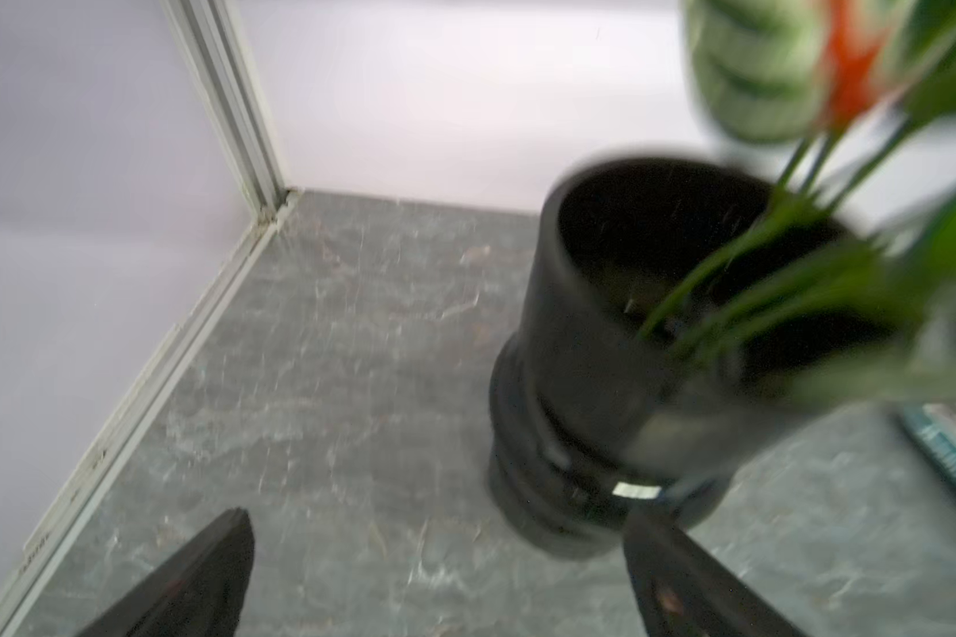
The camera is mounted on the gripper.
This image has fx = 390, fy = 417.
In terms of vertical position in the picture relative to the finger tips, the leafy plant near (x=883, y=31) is further up.
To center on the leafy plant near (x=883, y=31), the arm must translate right.
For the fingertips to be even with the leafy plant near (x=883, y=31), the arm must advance 2.2 cm.
